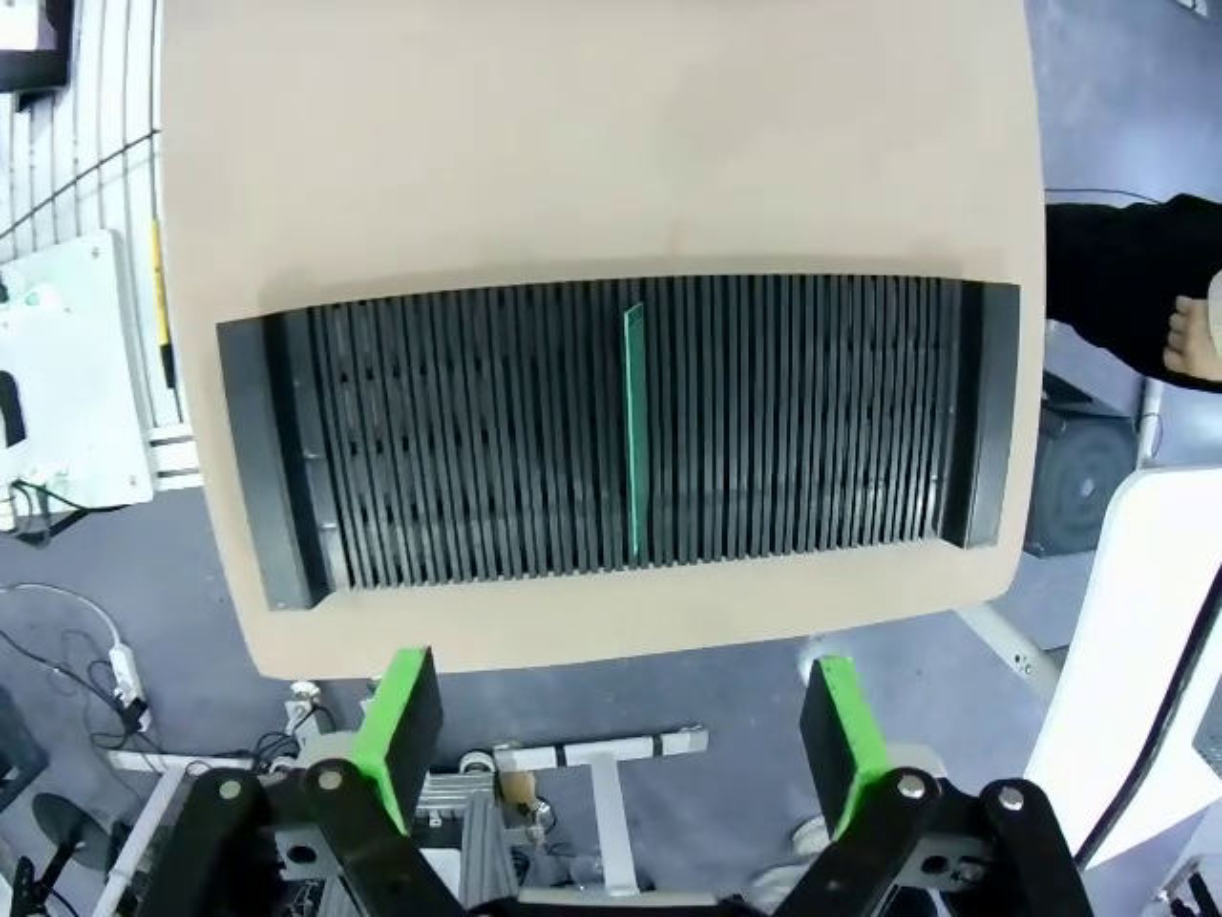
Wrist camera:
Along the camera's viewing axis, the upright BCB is 39.2 cm out.
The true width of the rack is 17.9 cm.
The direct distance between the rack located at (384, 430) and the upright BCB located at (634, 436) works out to 14.7 cm.
